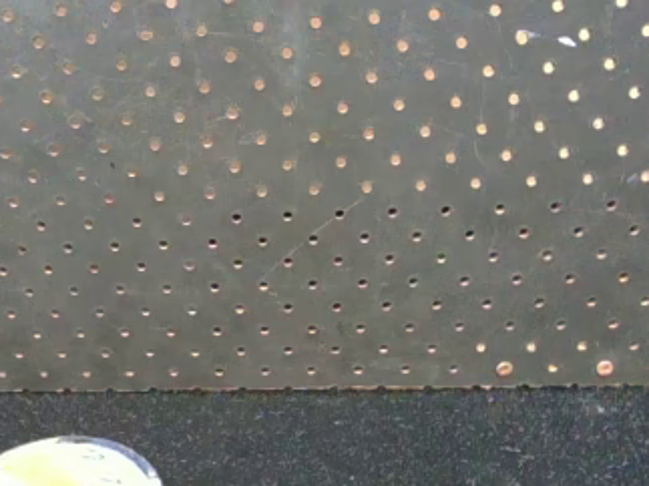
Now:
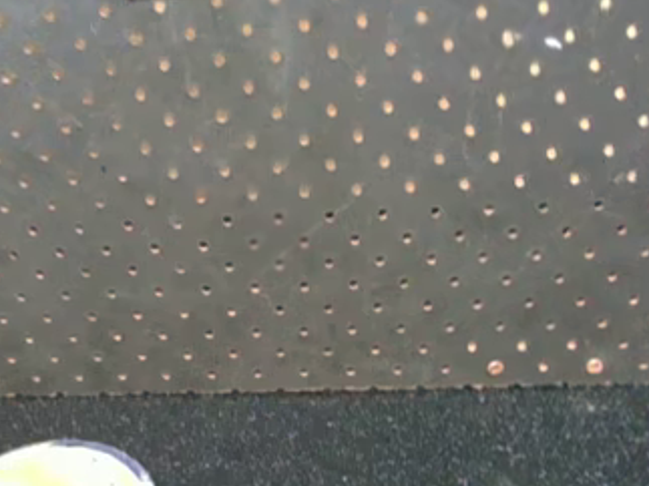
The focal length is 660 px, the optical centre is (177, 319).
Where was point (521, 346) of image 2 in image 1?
[531, 347]
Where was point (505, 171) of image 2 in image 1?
[517, 170]
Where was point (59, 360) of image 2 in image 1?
[66, 356]
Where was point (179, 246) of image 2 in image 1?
[188, 243]
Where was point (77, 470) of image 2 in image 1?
[84, 467]
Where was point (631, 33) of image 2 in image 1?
[647, 31]
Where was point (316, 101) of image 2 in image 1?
[327, 98]
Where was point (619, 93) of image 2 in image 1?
[634, 92]
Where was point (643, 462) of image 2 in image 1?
out of view
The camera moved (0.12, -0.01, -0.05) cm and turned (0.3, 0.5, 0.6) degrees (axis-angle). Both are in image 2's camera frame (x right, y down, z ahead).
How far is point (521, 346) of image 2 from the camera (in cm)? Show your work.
In image 1: (531, 347)
Lens distortion: small
Without the rotation = (531, 347) rotated by (-0.3, -0.5, -0.6) degrees = (524, 347)
Parallax in x = 524 − 521 = 3 px, too small to triangulate
Depth ≈ 34.5 cm
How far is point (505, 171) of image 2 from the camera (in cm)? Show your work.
In image 1: (517, 170)
Lens distortion: small
Without the rotation = (517, 170) rotated by (-0.3, -0.5, -0.6) degrees = (508, 171)
Parallax in x = 508 − 505 = 3 px, too small to triangulate
Depth ≈ 30.5 cm
